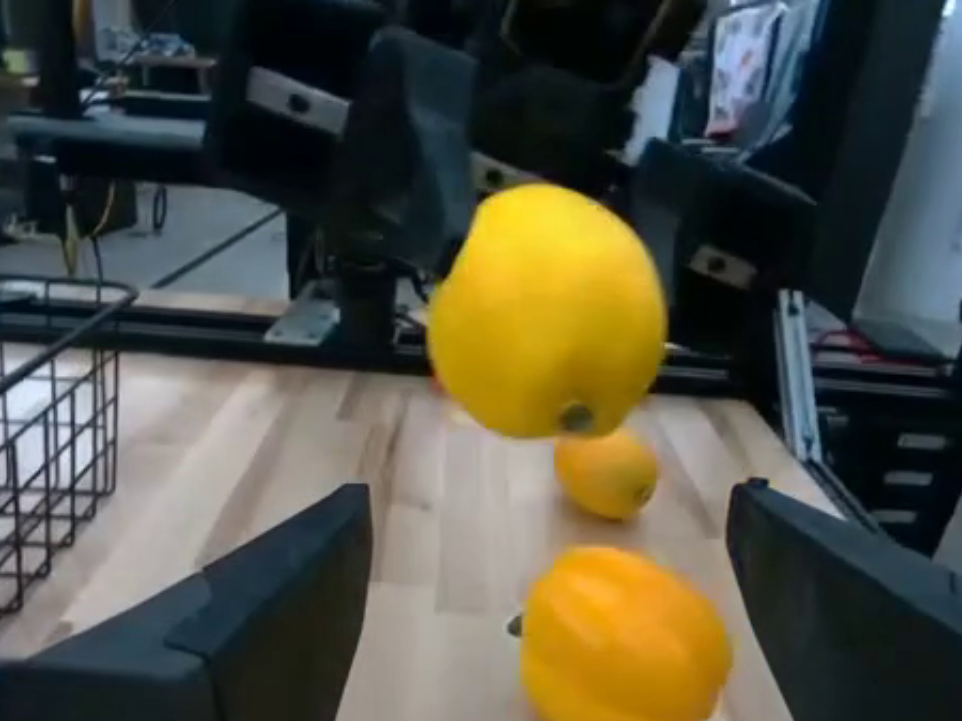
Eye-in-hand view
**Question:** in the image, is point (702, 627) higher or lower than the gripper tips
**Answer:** lower

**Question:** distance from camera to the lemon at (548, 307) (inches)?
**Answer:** 4.9 inches

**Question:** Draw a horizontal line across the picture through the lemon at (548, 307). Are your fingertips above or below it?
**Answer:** below

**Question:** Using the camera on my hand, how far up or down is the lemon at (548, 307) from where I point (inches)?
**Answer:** up by 1.1 inches

